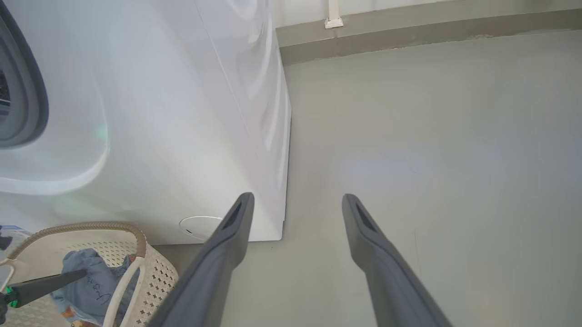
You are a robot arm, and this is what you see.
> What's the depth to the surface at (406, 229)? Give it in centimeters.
37.9 cm
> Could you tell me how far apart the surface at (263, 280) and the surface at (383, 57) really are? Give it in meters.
0.738 m
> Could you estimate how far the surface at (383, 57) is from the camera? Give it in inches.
28.6 in
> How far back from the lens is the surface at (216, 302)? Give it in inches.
2.5 in
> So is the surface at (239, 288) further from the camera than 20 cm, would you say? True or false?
true
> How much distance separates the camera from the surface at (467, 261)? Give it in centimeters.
33.2 cm
